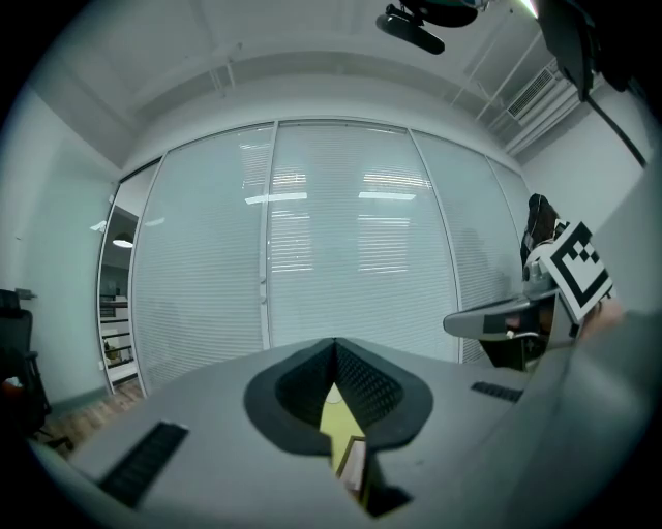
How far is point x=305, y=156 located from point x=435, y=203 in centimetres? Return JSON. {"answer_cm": 84.8}
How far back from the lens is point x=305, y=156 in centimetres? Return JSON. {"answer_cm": 81.9}
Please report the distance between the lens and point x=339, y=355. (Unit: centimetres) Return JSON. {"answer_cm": 9.8}
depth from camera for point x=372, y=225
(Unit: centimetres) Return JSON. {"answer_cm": 77.1}
